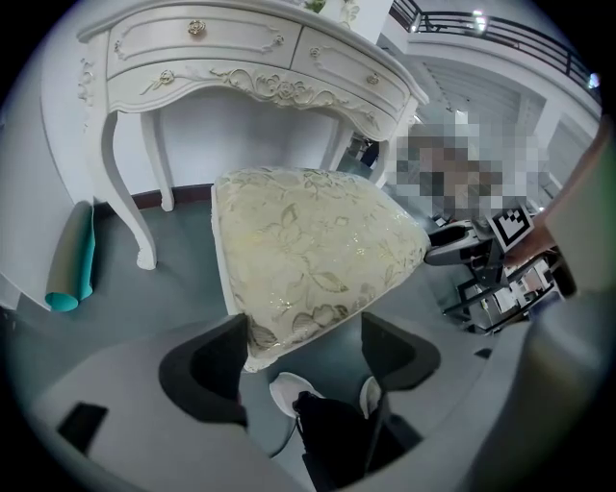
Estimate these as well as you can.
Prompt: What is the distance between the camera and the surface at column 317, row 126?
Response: about 26.7 inches

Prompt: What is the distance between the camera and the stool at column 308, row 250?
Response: about 4.4 inches

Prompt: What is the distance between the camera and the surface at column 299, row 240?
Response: about 4.5 inches

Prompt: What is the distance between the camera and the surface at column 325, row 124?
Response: about 26.9 inches

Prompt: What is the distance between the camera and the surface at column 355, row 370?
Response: about 17.4 inches

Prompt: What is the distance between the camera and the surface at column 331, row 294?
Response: about 3.9 inches

